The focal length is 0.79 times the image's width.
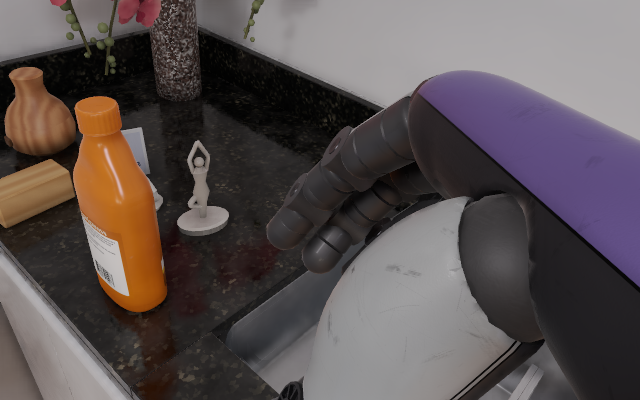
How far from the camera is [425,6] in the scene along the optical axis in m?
0.765

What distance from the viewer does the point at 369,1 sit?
2.715ft

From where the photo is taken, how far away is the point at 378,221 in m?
0.345

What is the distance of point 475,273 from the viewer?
0.403 ft

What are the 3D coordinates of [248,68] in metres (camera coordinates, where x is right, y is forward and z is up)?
(-0.151, 1.071, 0.277)

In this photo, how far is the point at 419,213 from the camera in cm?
14.1

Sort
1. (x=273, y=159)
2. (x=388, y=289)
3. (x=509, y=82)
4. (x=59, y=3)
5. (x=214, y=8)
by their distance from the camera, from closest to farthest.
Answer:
(x=388, y=289) < (x=509, y=82) < (x=59, y=3) < (x=273, y=159) < (x=214, y=8)

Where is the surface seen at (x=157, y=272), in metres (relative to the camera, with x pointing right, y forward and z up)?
(-0.187, 0.585, -0.083)

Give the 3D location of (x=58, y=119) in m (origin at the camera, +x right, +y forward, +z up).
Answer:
(-0.426, 0.829, 0.131)

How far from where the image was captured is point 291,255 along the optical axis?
705mm

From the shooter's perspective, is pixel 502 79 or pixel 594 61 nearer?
pixel 502 79

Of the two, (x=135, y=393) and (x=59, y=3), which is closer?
(x=135, y=393)

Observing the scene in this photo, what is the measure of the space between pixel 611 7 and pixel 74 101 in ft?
3.050

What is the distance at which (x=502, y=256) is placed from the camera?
0.120 metres

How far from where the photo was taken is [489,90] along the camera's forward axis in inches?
6.55

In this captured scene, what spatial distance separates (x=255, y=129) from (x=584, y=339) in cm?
91.3

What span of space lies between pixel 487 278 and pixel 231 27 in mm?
1063

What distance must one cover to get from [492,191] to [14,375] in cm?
147.1

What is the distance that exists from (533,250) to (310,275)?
619mm

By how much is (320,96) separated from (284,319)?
1.445ft

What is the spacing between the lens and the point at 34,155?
847mm

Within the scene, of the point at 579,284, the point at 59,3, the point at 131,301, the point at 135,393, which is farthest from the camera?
the point at 59,3

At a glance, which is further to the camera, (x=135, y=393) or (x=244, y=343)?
(x=244, y=343)
